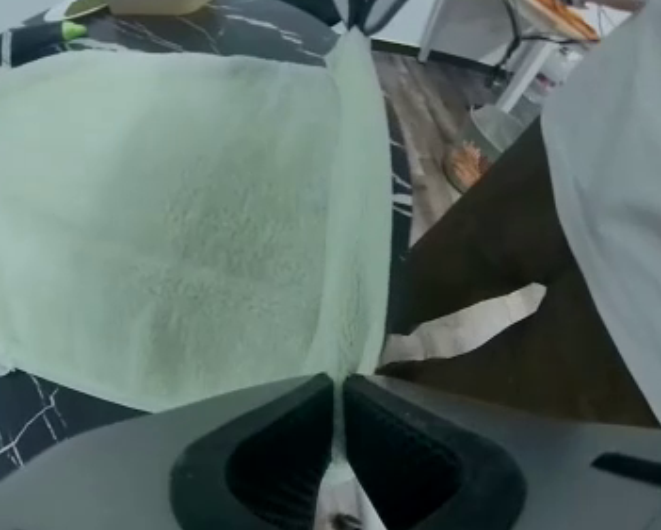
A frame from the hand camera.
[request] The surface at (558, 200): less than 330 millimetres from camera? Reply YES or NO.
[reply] YES.
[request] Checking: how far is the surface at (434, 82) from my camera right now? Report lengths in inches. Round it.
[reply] 62 inches.
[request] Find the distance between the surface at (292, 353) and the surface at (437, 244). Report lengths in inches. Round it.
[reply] 13 inches.
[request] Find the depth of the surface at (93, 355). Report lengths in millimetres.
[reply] 126 millimetres.
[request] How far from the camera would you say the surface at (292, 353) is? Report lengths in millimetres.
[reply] 148 millimetres.
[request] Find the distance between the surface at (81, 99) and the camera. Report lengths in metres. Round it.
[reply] 0.19 metres.
